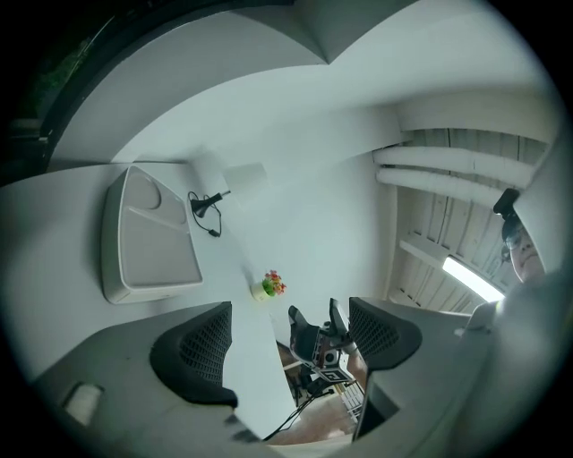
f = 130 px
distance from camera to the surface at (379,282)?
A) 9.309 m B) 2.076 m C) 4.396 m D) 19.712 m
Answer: B) 2.076 m
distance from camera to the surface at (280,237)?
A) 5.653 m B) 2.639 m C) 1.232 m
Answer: C) 1.232 m
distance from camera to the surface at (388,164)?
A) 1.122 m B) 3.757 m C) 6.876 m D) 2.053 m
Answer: A) 1.122 m
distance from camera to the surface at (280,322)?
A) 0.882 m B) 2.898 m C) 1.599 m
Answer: C) 1.599 m
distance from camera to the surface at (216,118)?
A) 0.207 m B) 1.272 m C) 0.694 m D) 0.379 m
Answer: D) 0.379 m
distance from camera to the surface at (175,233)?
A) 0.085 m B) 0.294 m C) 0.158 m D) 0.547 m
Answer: B) 0.294 m
